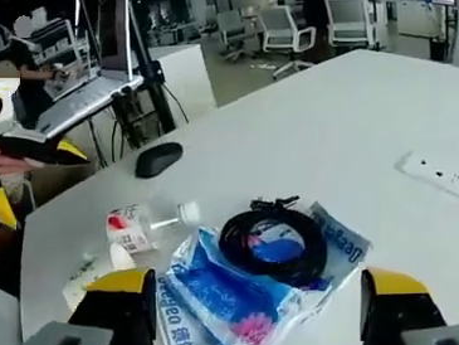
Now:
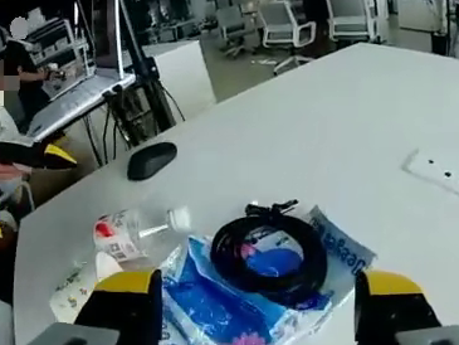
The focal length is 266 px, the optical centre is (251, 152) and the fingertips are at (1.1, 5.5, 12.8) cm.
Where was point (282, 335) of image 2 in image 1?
[287, 312]
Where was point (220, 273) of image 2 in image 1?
[229, 260]
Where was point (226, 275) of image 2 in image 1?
[235, 261]
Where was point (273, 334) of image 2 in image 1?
[279, 311]
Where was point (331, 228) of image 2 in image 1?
[330, 221]
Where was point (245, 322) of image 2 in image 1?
[253, 304]
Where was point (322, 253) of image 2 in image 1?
[322, 243]
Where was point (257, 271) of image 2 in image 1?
[263, 258]
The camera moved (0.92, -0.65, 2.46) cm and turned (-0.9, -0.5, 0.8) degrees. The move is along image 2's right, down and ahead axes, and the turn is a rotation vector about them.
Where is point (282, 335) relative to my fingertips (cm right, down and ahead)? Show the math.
In image 1: (287, 312)
Lens distortion: too large to triangulate
Depth ~ 14.6 cm
Right of the camera ~ 2.1 cm
Down from the camera ~ 12.2 cm
From the fingertips = (right, down, depth) - fingertips = (2.1, 12.2, 14.6) - (1.1, 5.5, 12.8) = (1.0, 6.7, 1.8) cm
Would the fingertips close on that exact spot? no
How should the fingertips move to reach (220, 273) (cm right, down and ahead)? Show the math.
In image 1: (229, 260)
Lens distortion: too large to triangulate
Depth ~ 20.4 cm
Right of the camera ~ -2.5 cm
Down from the camera ~ 10.1 cm
From the fingertips = (right, down, depth) - fingertips = (-2.5, 10.1, 20.4) - (1.1, 5.5, 12.8) = (-3.6, 4.6, 7.6) cm
Would the fingertips close on that exact spot? no
